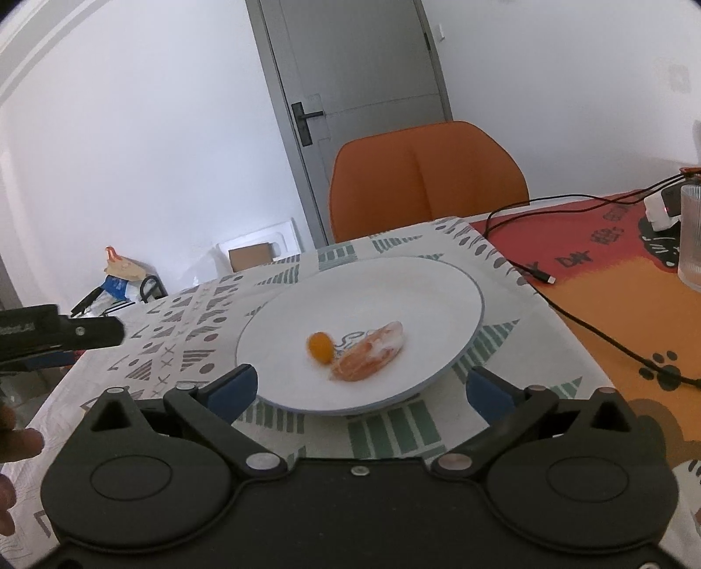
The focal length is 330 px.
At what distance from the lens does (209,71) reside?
1301mm

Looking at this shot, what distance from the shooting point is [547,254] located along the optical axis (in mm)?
357

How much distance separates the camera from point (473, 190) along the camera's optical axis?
0.732m

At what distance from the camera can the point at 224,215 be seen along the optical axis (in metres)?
1.656

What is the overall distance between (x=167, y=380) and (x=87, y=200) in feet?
6.638

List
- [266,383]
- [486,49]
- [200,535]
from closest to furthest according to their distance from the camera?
[200,535]
[266,383]
[486,49]

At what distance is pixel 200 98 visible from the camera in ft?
4.470

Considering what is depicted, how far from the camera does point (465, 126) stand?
0.728m

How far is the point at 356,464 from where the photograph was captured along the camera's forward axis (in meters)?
0.057

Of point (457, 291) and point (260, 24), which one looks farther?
point (260, 24)

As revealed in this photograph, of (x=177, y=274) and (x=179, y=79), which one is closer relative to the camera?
(x=179, y=79)

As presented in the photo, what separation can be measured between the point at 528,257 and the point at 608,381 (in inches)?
9.05

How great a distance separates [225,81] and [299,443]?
1.764 m

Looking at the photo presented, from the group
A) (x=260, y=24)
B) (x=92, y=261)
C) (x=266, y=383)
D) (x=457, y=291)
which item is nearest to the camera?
(x=266, y=383)

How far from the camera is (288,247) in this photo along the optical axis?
5.705 ft

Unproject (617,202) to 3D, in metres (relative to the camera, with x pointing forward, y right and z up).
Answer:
(0.440, 0.464, 0.156)

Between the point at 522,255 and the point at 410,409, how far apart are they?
26.0 centimetres

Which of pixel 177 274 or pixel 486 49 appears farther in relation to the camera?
pixel 177 274

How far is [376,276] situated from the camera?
33.9 cm

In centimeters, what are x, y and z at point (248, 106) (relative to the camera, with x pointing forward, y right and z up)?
(141.9, -57.3, 93.6)

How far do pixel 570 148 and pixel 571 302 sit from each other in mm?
766

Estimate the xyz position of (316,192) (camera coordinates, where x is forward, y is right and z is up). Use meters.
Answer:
(1.648, -0.225, 0.504)

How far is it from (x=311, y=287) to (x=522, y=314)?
21.0 cm
